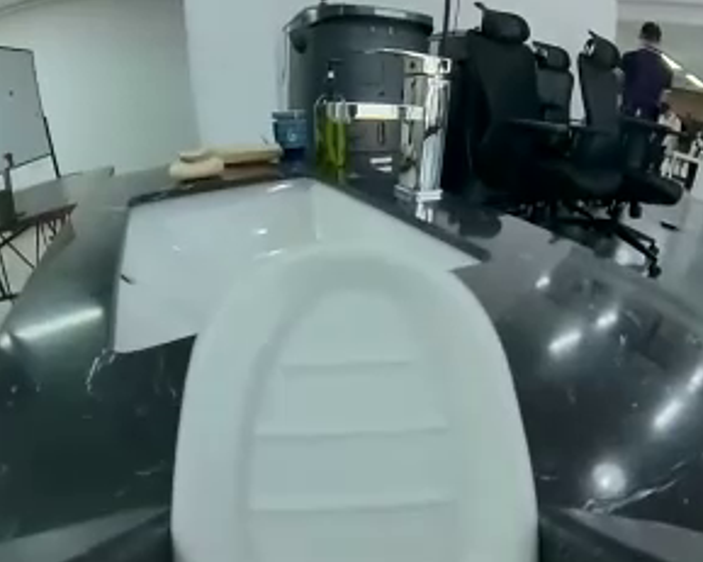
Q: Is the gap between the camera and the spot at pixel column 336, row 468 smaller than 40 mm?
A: No.
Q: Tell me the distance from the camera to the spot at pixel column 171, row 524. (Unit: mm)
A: 65 mm.
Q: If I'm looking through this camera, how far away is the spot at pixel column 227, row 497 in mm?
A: 70 mm.
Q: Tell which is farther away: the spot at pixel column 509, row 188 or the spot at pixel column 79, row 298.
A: The spot at pixel column 509, row 188.
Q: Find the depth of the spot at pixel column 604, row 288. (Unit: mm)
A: 275 mm.
